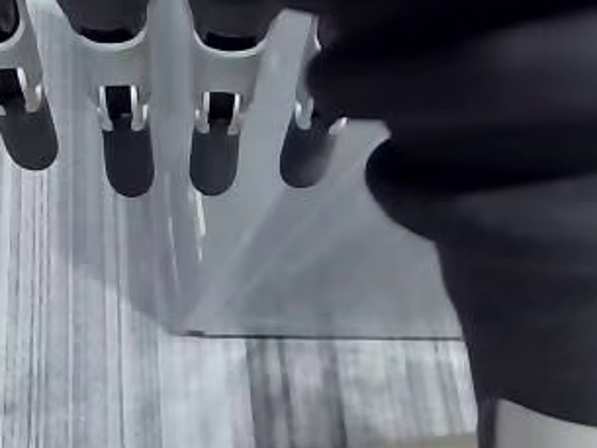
Prompt: Looking at this photo, is the spot at <560, 218> or the spot at <173, 388> farther from where the picture was taken?
Response: The spot at <173, 388>.

Prompt: Which one is closer to the lens, the spot at <20, 351> or the spot at <588, 319>, in this image?
Response: The spot at <588, 319>.

Prompt: Taking 81 centimetres as the threshold, is the spot at <269, 345> beyond it from the camera?
Response: No.

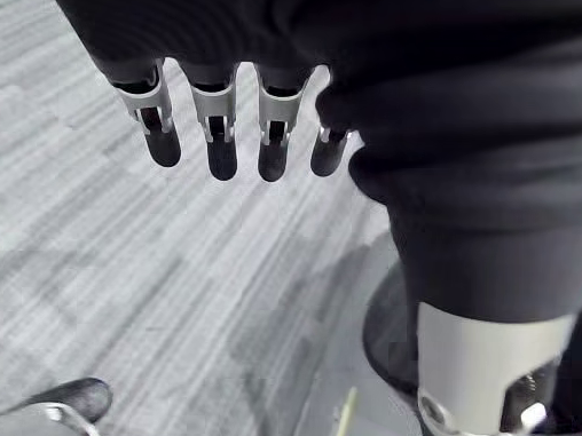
Prompt: Looking at this photo, is the spot at <242, 243> or the spot at <199, 61> farther from where the picture was taken?
Response: The spot at <242, 243>.

Prompt: Which one is closer to the lens, the spot at <79, 269> or the spot at <235, 30>, in this image?
Response: The spot at <235, 30>.

Prompt: Taking 30 centimetres as the threshold, is the spot at <261, 272> beyond it from the camera?
Response: Yes.

